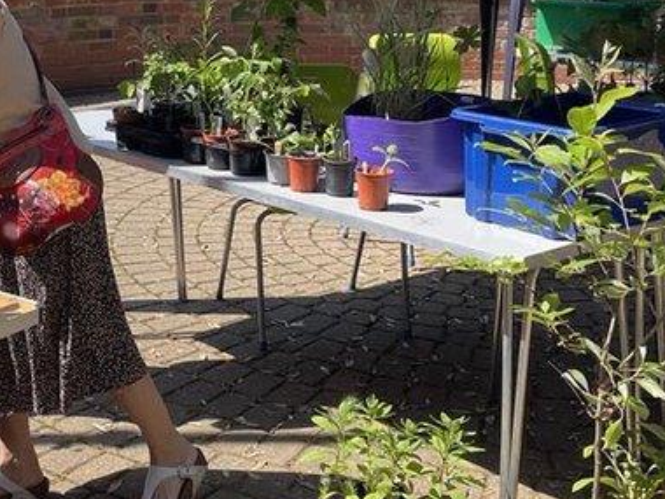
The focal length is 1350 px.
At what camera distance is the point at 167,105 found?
4253 millimetres

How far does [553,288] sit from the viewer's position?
18.7 feet

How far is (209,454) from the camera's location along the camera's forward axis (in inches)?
156

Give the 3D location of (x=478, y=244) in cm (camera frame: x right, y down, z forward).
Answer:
(33, -1, 319)

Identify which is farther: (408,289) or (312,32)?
(312,32)

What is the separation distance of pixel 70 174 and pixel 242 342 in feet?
5.95

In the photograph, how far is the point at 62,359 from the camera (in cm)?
324

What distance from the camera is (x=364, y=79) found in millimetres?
4006

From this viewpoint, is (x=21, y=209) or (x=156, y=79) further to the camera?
(x=156, y=79)

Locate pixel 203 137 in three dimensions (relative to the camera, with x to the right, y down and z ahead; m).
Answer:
(-0.39, -0.34, 4.02)

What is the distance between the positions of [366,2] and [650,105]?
22.4 ft

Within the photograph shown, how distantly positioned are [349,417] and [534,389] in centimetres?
155

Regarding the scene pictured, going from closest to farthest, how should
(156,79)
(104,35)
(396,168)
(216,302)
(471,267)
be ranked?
(471,267) → (396,168) → (156,79) → (216,302) → (104,35)

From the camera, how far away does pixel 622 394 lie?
9.94 feet

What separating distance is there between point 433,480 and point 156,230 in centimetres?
341

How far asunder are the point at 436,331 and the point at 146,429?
70.7 inches

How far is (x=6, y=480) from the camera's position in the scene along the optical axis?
11.6 feet

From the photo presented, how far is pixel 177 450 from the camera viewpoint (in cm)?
348

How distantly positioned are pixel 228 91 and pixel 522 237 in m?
1.20

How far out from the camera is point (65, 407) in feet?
10.8

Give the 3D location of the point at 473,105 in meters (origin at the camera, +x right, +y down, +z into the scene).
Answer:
(0.38, -0.39, 3.74)

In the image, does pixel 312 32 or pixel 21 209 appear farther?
pixel 312 32

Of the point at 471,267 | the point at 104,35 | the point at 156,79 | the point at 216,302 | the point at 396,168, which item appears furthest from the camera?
the point at 104,35
